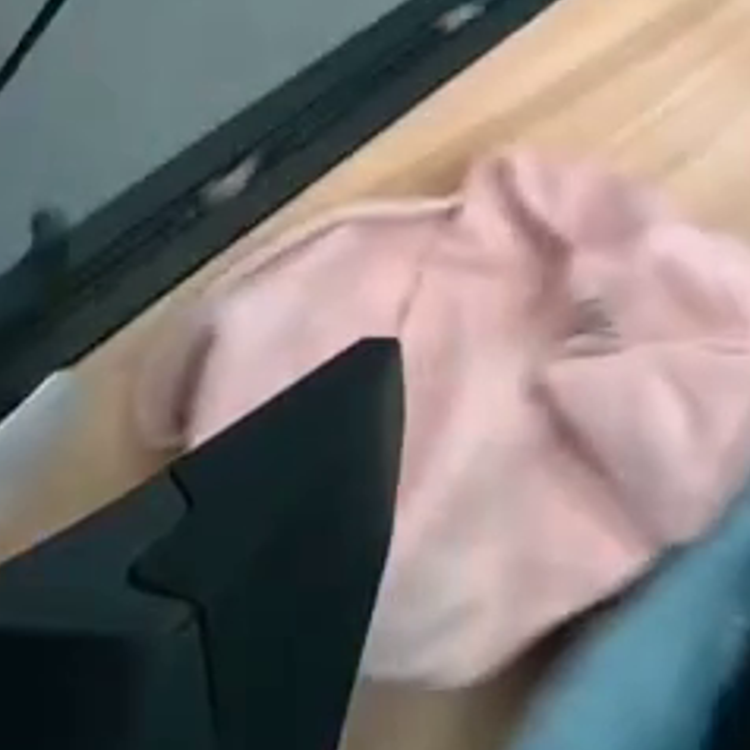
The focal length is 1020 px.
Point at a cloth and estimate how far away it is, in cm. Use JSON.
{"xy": [584, 319], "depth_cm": 21.4}
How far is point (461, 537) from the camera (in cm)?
19.9
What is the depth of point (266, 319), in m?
0.193
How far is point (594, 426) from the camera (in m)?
0.206
